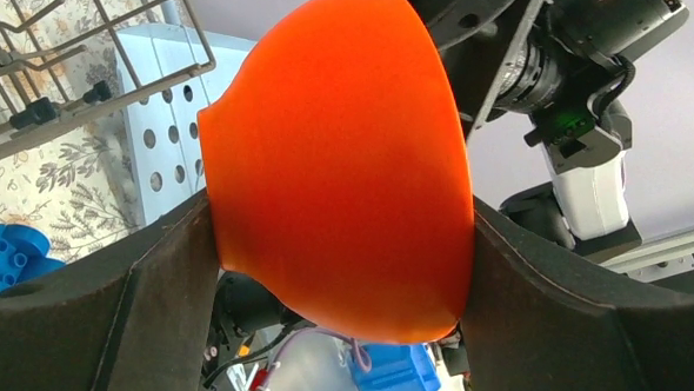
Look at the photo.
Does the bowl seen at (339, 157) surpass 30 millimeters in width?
Yes.
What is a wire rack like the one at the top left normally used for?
It is normally used for holding things such as dishes while letting air and water pass through.
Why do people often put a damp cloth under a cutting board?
It keeps the board from sliding around while they chop.
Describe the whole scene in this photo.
A smooth, bright orange object shaped like a bowl or cup sits between two dark gripper fingers. Behind it are a metal wire rack, a pale panel with round holes, a surface with a leafy print and some blue items. Black and white robotic equipment is visible at the upper right.
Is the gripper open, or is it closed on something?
Closed on something
